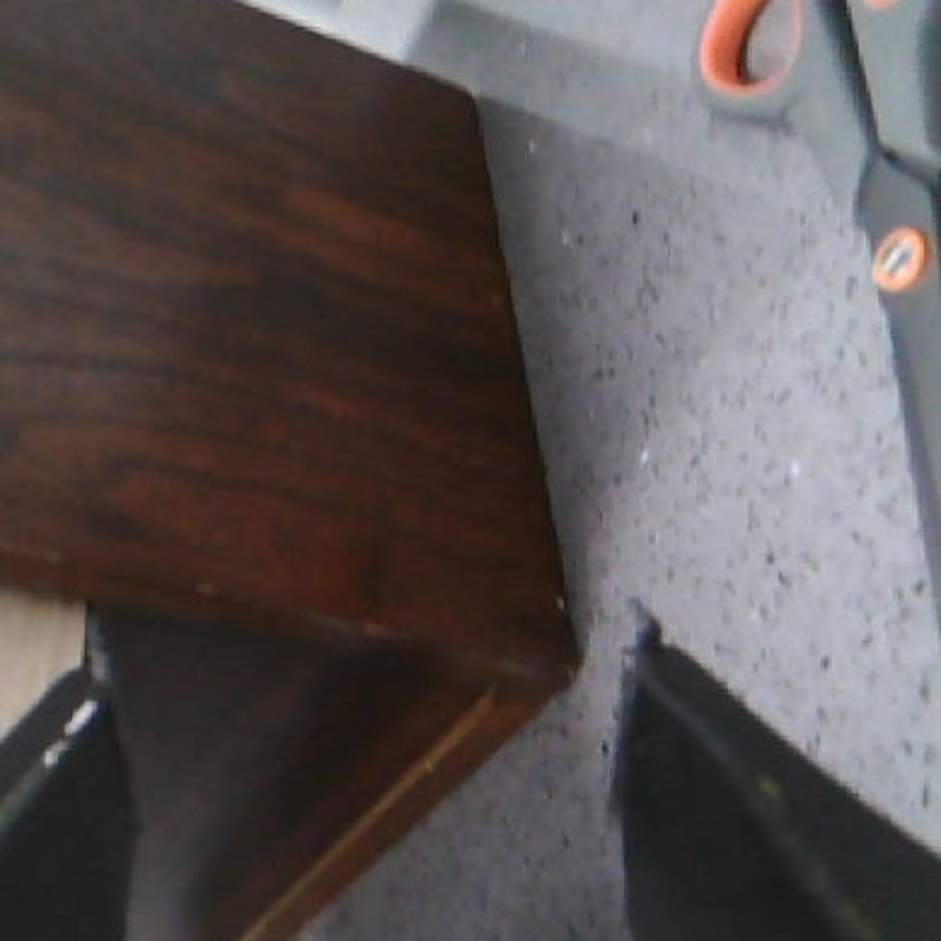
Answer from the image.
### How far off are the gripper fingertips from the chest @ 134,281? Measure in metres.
0.204 metres.

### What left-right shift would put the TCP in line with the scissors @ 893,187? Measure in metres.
Right 0.093 metres.

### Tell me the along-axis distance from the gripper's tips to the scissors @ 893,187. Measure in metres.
0.107 metres.

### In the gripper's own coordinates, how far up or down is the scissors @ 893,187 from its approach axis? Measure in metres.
Up 0.037 metres.

